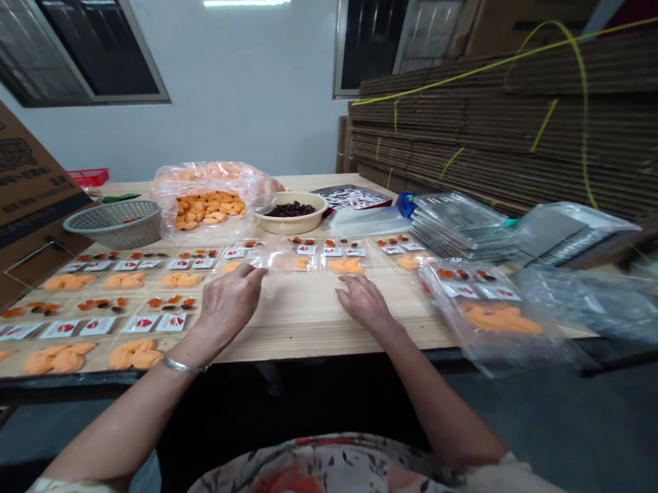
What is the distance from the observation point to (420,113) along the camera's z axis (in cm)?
74.1

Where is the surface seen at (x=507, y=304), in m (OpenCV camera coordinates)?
(0.285, 0.125, 0.377)

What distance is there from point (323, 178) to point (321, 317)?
1.163 meters

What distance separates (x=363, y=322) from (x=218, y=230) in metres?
0.573

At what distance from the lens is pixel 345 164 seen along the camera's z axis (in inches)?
75.88

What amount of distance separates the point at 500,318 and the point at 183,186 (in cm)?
82.7

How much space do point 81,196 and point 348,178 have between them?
112.6 centimetres

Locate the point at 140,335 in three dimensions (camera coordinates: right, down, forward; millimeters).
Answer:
(-327, 207, 332)

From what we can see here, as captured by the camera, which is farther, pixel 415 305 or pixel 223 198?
pixel 223 198

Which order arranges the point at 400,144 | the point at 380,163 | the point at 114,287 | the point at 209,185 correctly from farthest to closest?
1. the point at 380,163
2. the point at 400,144
3. the point at 209,185
4. the point at 114,287

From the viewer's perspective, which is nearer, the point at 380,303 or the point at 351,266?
the point at 380,303

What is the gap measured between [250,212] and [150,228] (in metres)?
0.302

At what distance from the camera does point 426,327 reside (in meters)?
0.399

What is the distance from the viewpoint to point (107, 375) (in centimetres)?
28.8

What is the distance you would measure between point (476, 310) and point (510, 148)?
1.773ft

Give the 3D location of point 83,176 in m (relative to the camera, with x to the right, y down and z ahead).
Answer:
(-1.327, -0.501, 1.034)

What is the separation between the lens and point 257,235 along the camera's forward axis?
66.4cm

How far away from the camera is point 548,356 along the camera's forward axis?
1.076ft

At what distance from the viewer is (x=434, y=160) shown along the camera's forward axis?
773 millimetres

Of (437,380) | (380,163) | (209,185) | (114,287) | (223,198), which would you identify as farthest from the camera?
(380,163)

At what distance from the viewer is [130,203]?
24.72 inches

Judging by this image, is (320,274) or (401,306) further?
(320,274)

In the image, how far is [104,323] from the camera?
340 mm
